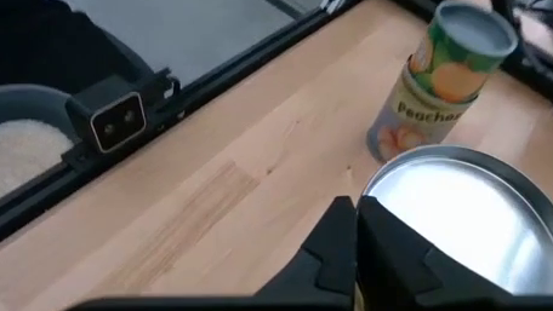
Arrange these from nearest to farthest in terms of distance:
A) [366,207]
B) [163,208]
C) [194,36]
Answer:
[366,207] < [163,208] < [194,36]

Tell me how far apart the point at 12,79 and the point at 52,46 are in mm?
77

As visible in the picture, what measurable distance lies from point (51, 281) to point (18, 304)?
0.02 meters

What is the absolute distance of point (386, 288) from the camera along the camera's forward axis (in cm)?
7.0

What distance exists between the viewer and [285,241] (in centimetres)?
32.0

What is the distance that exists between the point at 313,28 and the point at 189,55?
126.2 centimetres

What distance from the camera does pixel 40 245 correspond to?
295mm

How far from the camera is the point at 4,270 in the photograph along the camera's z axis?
282 millimetres

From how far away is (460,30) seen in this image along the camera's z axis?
0.889 feet

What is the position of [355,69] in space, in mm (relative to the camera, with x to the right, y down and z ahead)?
(95, -103, 459)

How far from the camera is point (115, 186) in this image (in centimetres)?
32.9

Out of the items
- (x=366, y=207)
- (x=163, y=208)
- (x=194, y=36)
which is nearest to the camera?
(x=366, y=207)

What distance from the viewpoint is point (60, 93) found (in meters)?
0.46

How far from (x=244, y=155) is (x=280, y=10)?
5.659 ft

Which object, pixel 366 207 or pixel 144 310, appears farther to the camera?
pixel 366 207

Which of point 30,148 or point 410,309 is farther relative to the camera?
point 30,148

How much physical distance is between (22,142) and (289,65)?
29.0cm

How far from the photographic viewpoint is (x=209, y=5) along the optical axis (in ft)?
6.18

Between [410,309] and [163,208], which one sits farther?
[163,208]

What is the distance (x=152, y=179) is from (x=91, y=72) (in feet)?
0.94

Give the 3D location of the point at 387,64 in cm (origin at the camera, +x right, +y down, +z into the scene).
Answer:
(13.9, -11.3, 47.4)

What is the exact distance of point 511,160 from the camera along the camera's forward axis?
41.0 centimetres

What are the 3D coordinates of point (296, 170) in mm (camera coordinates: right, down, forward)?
(20, 13, 362)
